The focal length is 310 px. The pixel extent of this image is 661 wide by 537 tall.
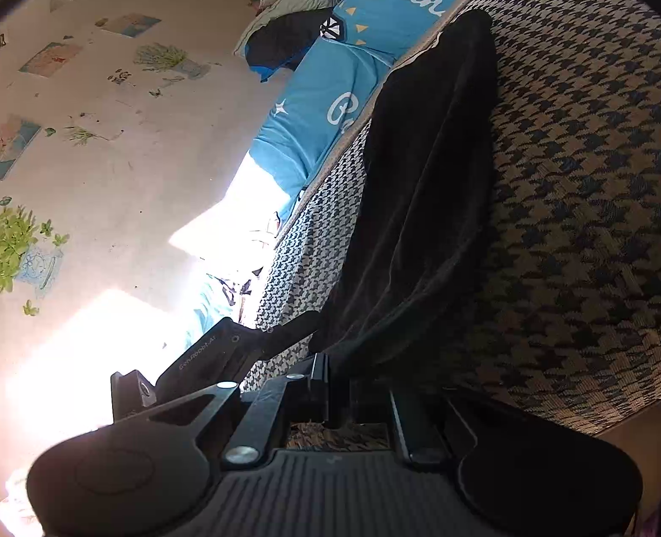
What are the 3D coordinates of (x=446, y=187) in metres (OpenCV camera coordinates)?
(0.089, -0.063, 0.226)

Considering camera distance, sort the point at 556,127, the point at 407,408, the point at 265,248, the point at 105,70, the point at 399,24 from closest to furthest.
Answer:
the point at 407,408
the point at 556,127
the point at 399,24
the point at 265,248
the point at 105,70

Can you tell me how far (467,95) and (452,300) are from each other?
183 millimetres

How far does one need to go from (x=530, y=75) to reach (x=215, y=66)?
1683 mm

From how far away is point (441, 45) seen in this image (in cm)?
31.4

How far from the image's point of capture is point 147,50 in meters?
1.186

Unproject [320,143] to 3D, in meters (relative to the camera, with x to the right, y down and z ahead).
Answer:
(-0.021, -0.254, 0.606)

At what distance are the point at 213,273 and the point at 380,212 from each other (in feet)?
2.131

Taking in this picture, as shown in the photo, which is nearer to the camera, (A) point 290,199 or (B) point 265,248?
(A) point 290,199

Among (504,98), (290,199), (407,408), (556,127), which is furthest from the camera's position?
(290,199)

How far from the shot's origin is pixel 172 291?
3.085ft

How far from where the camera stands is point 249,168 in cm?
68.6

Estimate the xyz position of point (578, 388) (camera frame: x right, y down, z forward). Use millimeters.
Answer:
(150, 69, 136)

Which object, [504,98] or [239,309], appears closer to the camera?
[504,98]

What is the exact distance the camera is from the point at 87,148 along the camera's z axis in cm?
90.4

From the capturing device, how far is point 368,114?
20.29 inches

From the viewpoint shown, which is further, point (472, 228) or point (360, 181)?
point (360, 181)

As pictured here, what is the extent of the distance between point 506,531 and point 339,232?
412 mm

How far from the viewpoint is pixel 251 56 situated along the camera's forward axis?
1.147m

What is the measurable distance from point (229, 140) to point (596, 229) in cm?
137.3

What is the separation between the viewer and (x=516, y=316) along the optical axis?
0.159 meters

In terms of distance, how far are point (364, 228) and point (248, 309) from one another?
0.452 m

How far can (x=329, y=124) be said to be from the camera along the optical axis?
1.898 ft
